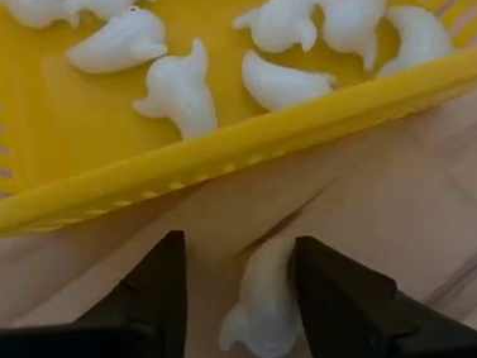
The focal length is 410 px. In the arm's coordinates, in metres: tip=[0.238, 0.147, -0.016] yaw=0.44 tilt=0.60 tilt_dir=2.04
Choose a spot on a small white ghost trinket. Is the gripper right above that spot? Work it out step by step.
Small white ghost trinket: at (260, 300)
Spot straight below the gripper: (261, 258)
Gap right in the image ≈ -0.002 m
Gap up in the image ≈ -0.010 m
Image right, in the arm's axes = (cos(yaw), sin(yaw)) = (cos(0.44), sin(0.44)) = (0.905, 0.426)
Image up, in the arm's axes = (-sin(yaw), cos(yaw)) = (-0.426, 0.905)
Move = gap right × image right + gap up × image up = -0.002 × (0.905, 0.426) + (-0.010) × (-0.426, 0.905) = (0.002, -0.010) m
Goal = tip + move = (0.238, 0.147) + (0.002, -0.010) = (0.240, 0.137) m
Distance to move = √(0.002² + (-0.010)²) = 0.010 m
Lined up (within 0.02 m)? 0.010 < 0.02, so yes
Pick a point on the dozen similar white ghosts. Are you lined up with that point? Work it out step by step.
Dozen similar white ghosts: at (177, 86)
Spot straight below the gripper: (261, 258)
Gap right in the image ≈ -0.021 m
Gap up in the image ≈ 0.041 m
Image right, in the arm's axes = (cos(yaw), sin(yaw)) = (cos(0.44), sin(0.44)) = (0.905, 0.426)
Image up, in the arm's axes = (-sin(yaw), cos(yaw)) = (-0.426, 0.905)
Move = gap right × image right + gap up × image up = -0.021 × (0.905, 0.426) + 0.041 × (-0.426, 0.905) = (-0.036, 0.028) m
Goal = tip + move = (0.238, 0.147) + (-0.036, 0.028) = (0.202, 0.175) m
Distance to move = √((-0.036)² + 0.028²) = 0.046 m
Lined up (within 0.02 m)? 0.046 ≥ 0.02, so no
